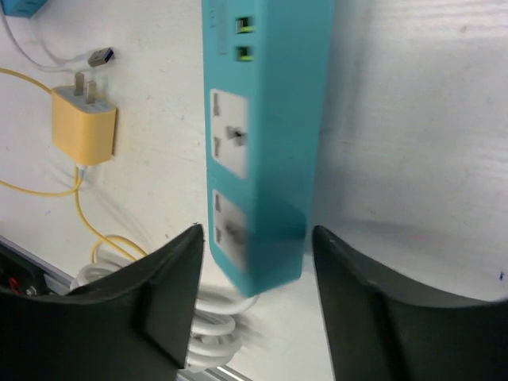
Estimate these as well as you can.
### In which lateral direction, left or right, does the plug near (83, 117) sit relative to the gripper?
left

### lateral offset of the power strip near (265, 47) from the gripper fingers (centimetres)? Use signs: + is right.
+0.3

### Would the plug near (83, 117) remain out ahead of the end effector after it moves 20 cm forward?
no

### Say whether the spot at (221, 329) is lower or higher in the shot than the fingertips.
lower

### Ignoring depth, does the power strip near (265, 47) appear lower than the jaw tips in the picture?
no

